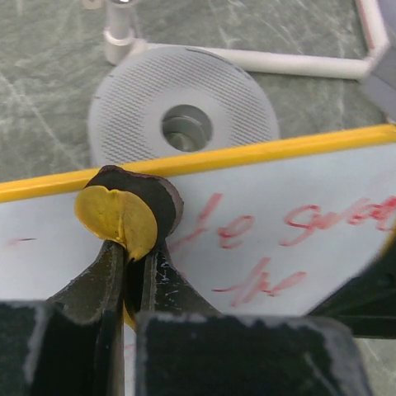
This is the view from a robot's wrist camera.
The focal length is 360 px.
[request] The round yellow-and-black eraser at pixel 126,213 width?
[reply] 3 cm
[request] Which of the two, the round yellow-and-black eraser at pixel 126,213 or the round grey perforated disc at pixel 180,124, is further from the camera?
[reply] the round grey perforated disc
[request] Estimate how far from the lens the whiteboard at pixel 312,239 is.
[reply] 17 cm
